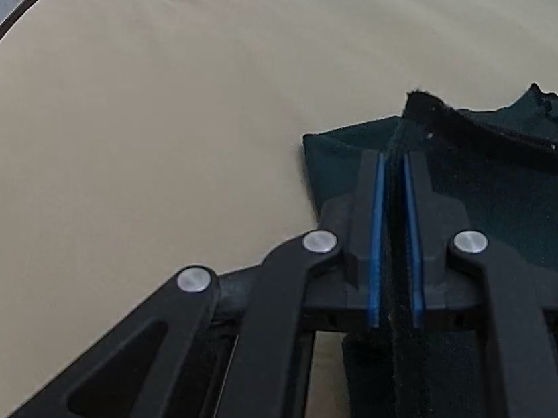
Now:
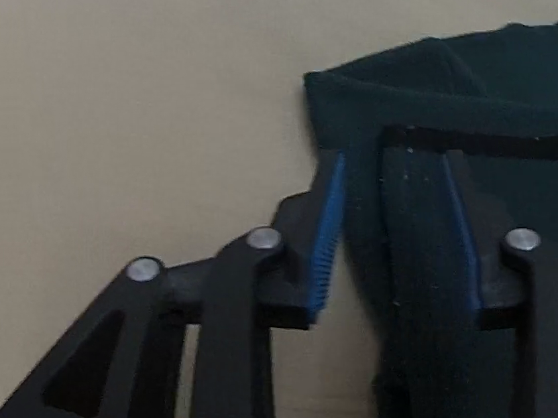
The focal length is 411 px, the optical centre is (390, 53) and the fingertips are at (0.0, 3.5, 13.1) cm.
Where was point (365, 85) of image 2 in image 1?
[351, 148]
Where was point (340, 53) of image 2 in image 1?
[331, 121]
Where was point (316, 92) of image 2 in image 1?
[313, 150]
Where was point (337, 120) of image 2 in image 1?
[329, 174]
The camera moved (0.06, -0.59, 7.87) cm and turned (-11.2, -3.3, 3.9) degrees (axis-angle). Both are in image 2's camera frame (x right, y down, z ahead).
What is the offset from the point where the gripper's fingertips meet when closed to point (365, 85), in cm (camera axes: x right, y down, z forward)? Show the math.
Same point in image 1: (351, 148)
Lens distortion: too large to triangulate
Estimated depth ≈ 19.3 cm
Right of the camera = (x - centre x) * depth / focal length = (365 - 390) * 19.3 / 411 = -1.2 cm
Down from the camera = (y - centre y) * depth / focal length = (85 - 53) * 19.3 / 411 = 1.5 cm
From the fingertips = (right, down, depth) - fingertips = (-1.2, 1.5, 19.3) - (0.0, 3.5, 13.1) = (-1.2, -2.0, 6.2) cm
Would closing now pinch that exact spot? no
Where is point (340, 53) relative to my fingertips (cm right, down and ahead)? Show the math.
Same point in image 1: (331, 121)
Lens distortion: too large to triangulate
Estimated depth ≈ 22.0 cm
Right of the camera = (x - centre x) * depth / focal length = (340 - 390) * 22.0 / 411 = -2.7 cm
Down from the camera = (y - centre y) * depth / focal length = (53 - 53) * 22.0 / 411 = 0.0 cm
From the fingertips = (right, down, depth) - fingertips = (-2.7, 0.0, 22.0) - (0.0, 3.5, 13.1) = (-2.7, -3.5, 8.9) cm
Would closing now pinch that exact spot? no
